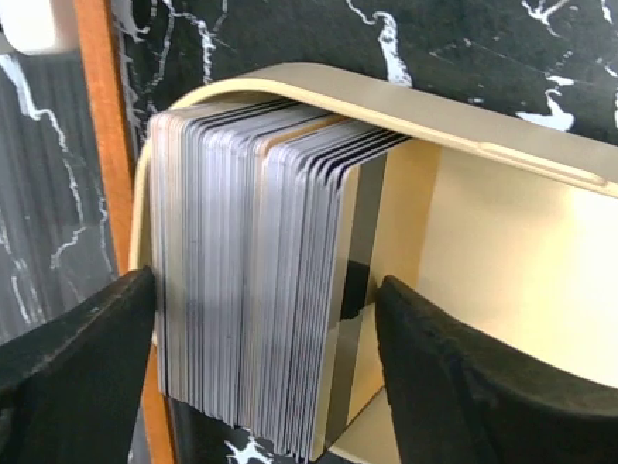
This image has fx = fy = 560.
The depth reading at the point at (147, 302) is 13.7 cm.
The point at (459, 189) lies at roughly 16.2 cm from the camera.
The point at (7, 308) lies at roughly 26.2 cm from the camera.
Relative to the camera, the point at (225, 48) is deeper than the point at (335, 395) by 2.9 cm.
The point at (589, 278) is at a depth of 16.0 cm.
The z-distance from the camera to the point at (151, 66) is 18.4 cm.
